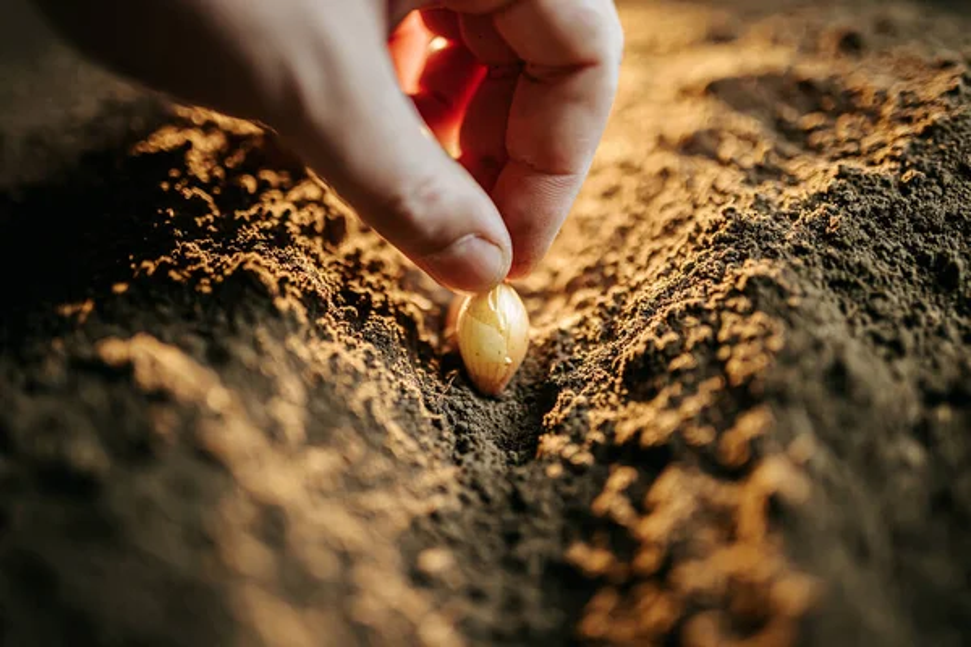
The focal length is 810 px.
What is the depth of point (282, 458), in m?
0.12
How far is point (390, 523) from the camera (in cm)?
12.6
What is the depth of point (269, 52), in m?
0.13
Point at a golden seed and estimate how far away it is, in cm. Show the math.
Pixel: (492, 337)
Edge pixels: (489, 393), (497, 285)
Apparent size = sqrt((497 - 489)^2 + (393 - 285)^2) = 108 px
True size: about 2.2 cm
Depth = focal length * true size / apparent size = 810 * 2.2 / 108 = 16.5 cm
